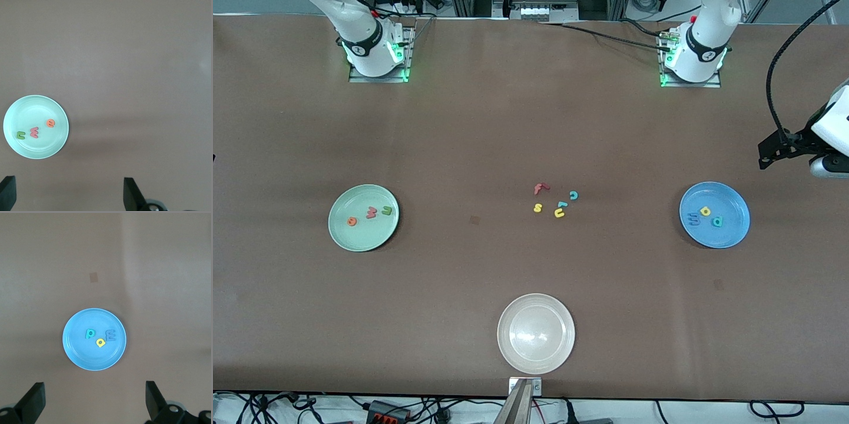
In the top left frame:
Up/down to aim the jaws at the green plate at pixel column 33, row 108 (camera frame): Up
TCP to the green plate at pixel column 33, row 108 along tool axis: 411 mm
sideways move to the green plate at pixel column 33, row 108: Left 141 mm
